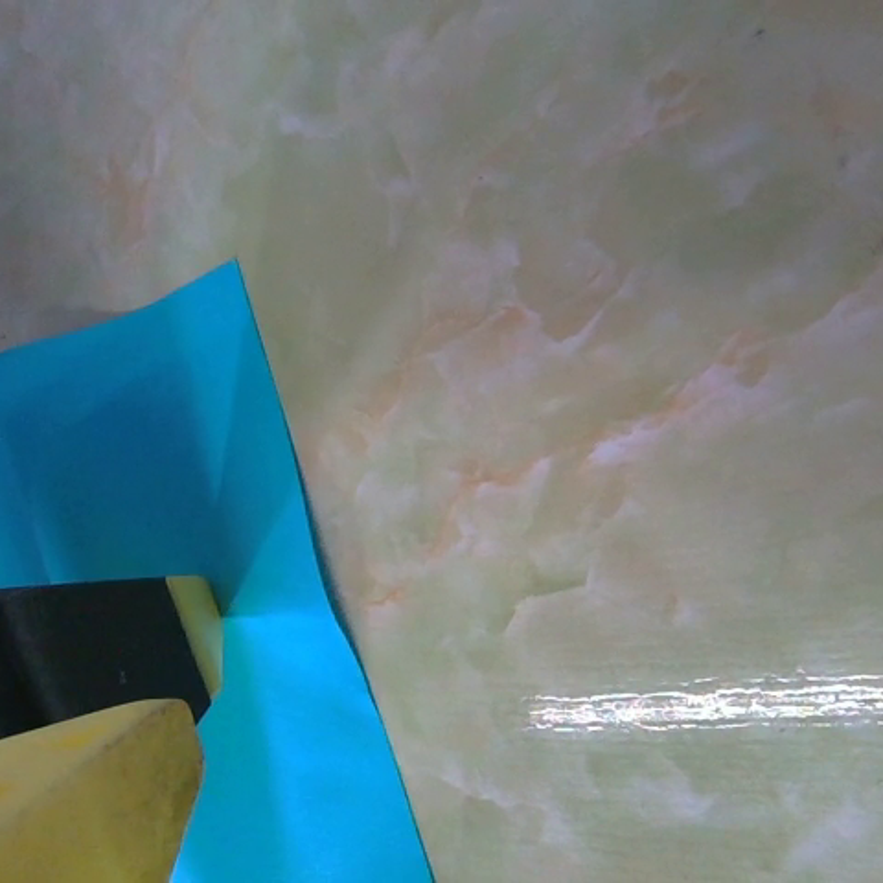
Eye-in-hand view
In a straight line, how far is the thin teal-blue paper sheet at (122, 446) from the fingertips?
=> 19 centimeters
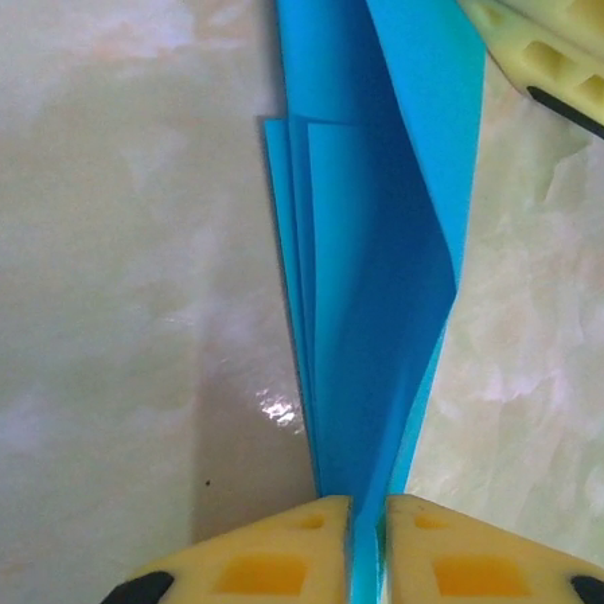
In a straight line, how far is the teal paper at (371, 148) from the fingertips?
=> 6 centimeters
